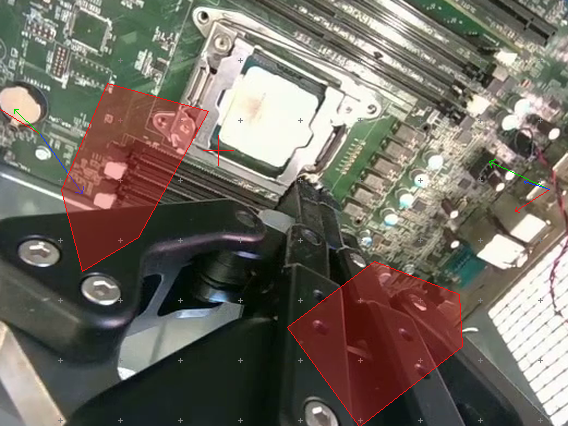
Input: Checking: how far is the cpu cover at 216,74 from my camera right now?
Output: About 20.9 cm.
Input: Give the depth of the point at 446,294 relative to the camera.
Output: About 27.1 cm.
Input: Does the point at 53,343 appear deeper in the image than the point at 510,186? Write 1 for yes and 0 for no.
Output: 0
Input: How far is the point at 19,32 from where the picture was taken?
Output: About 20.3 cm.
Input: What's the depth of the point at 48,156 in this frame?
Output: About 23.4 cm.
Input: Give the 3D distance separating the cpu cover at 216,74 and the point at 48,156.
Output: About 10.5 cm.
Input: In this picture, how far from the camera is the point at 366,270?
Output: About 12.3 cm.
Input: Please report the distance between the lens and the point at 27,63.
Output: About 21.0 cm.
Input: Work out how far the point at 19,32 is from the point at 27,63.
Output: About 1.4 cm.
